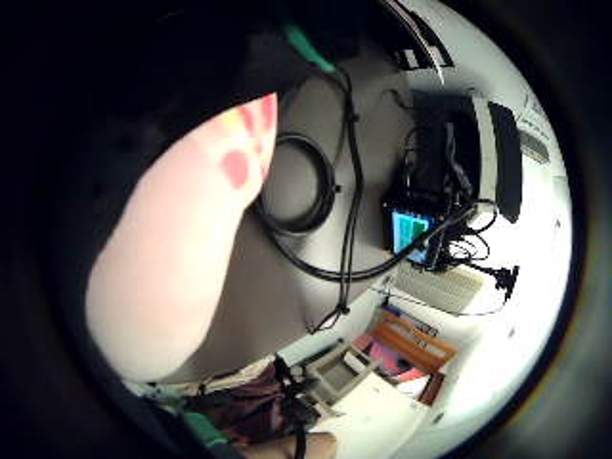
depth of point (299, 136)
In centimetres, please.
10.9
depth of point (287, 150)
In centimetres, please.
11.8
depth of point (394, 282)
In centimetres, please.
200.0
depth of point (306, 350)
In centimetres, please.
114.3
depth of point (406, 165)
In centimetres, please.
23.3
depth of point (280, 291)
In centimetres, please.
15.3
